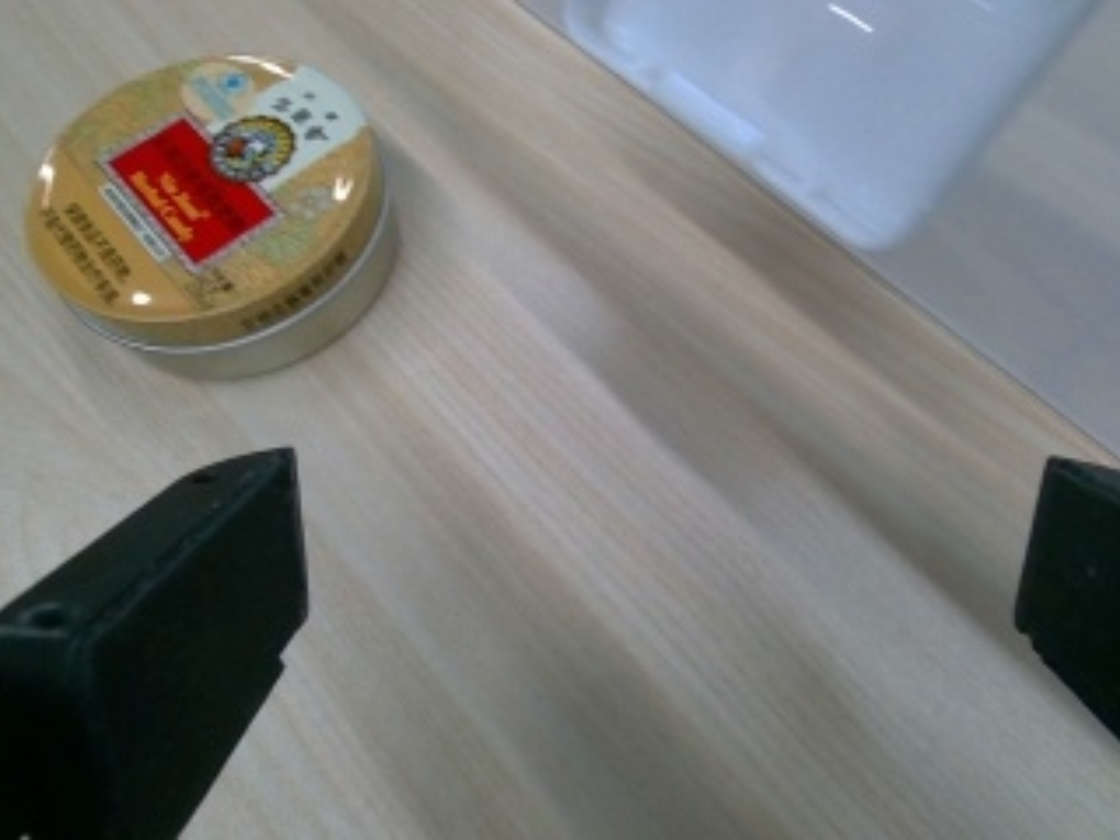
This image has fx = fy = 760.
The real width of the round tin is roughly 68 mm.
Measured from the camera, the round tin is 148 mm away.
